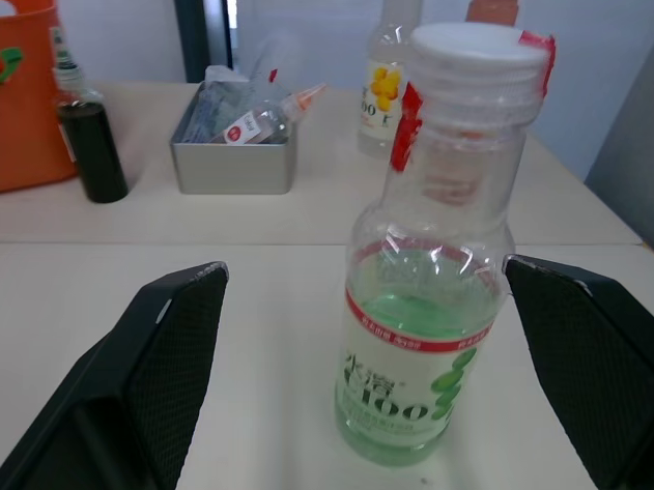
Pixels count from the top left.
- Give a pixel on a juice bottle, and its distance along the optical axis in millimetres.
- column 442, row 309, 143 mm
